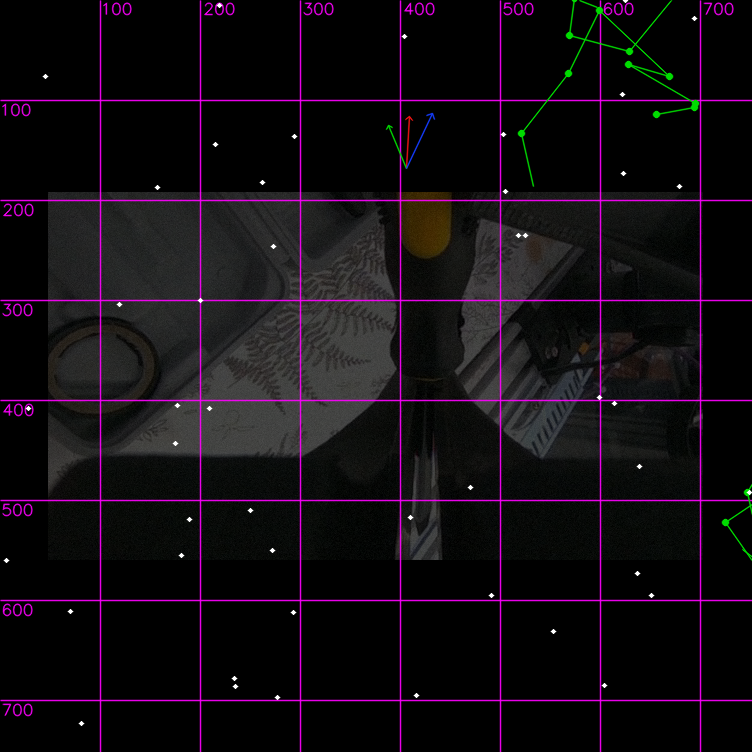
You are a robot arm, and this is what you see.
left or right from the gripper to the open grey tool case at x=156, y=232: left
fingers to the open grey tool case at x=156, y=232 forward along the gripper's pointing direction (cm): 9.0
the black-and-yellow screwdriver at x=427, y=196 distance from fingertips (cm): 7.9
